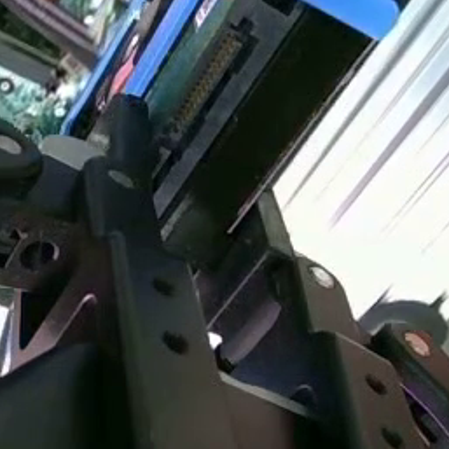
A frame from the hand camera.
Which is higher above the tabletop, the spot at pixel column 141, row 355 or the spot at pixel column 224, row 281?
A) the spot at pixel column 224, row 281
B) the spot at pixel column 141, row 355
B

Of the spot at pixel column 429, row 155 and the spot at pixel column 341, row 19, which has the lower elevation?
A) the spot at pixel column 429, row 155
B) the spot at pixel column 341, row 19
A

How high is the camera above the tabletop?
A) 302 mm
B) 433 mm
B

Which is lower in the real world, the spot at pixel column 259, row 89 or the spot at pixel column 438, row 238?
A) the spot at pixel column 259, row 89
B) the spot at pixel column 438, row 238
B

